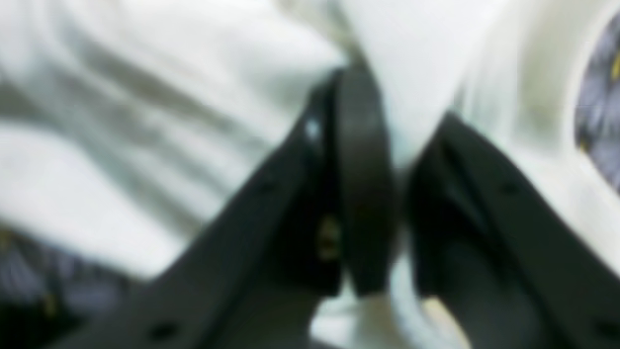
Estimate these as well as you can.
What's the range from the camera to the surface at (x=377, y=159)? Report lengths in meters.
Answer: 0.092 m.
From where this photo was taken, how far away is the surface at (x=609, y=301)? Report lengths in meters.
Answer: 0.059 m.
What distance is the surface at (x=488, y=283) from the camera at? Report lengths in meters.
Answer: 0.075 m.
